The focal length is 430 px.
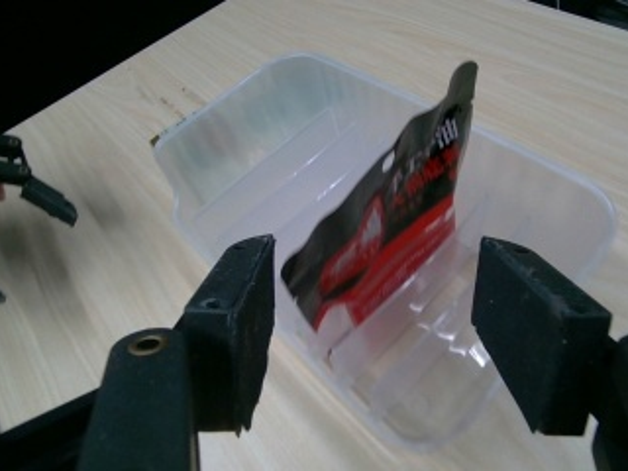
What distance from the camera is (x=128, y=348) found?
0.214 feet

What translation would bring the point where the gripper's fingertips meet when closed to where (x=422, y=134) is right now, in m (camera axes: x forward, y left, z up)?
(0.060, -0.030, 0.048)

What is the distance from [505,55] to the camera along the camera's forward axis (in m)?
0.38

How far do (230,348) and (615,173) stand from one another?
1.065 feet

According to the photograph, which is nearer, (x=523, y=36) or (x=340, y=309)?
(x=340, y=309)

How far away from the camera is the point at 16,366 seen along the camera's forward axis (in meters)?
0.31

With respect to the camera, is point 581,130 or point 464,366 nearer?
point 464,366

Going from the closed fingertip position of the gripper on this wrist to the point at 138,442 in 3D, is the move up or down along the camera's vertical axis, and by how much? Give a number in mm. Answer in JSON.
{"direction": "down", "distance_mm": 17}

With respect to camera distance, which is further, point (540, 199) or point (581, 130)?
point (581, 130)

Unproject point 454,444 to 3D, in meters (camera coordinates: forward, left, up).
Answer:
(0.223, -0.075, -0.112)

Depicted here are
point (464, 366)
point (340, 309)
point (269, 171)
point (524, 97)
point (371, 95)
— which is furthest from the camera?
point (524, 97)

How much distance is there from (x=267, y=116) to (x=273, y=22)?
249mm

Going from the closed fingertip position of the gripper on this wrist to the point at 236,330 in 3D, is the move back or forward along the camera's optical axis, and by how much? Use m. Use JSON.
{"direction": "back", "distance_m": 0.043}

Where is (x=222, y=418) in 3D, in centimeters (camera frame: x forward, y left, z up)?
(7.2, 1.5, -3.1)

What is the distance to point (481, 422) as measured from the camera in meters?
0.23

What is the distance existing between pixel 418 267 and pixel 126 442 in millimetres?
190

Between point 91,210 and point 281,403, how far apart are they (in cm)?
25.3

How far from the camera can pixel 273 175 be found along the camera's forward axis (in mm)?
296

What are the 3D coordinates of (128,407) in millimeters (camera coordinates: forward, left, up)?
(54, 23, -22)

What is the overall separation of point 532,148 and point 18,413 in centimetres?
41.1

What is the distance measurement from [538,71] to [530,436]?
301 mm

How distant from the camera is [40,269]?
361 millimetres

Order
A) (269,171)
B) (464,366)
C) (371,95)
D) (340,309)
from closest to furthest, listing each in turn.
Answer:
1. (340,309)
2. (464,366)
3. (371,95)
4. (269,171)

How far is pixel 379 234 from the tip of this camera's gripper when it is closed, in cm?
7.5

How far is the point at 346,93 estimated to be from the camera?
28.4 cm

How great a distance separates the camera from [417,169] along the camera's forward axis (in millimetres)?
179

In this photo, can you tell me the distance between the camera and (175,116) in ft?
1.43
